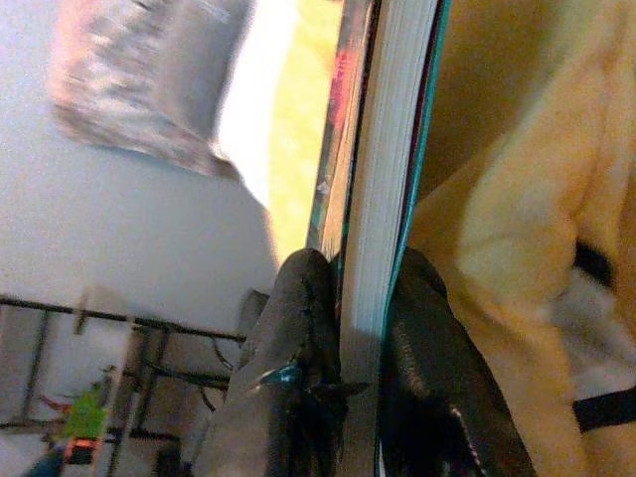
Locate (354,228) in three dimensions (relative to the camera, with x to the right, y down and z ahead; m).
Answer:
(0.006, -0.001, 0.066)

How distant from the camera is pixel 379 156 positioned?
6.4cm

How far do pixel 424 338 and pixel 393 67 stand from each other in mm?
42

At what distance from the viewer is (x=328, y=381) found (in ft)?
0.199

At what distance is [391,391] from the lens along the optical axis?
0.208ft

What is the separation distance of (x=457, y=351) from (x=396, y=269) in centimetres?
1.5

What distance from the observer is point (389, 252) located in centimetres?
6.6

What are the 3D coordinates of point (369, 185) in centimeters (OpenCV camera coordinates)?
(0.8, -0.8, 6.5)

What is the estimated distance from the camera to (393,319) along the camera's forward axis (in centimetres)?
6.6

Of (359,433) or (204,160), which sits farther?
(204,160)

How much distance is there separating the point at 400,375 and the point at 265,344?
0.021 metres

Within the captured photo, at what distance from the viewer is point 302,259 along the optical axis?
7.9 cm

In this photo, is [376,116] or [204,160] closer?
[376,116]

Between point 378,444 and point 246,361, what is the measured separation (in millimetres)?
28

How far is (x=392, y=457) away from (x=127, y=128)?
119.5cm

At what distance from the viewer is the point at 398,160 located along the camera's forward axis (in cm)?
6.4

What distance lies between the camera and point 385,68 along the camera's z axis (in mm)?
63

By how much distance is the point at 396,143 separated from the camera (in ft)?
0.210

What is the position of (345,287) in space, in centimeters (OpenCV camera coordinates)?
(0.4, 0.9, 6.8)
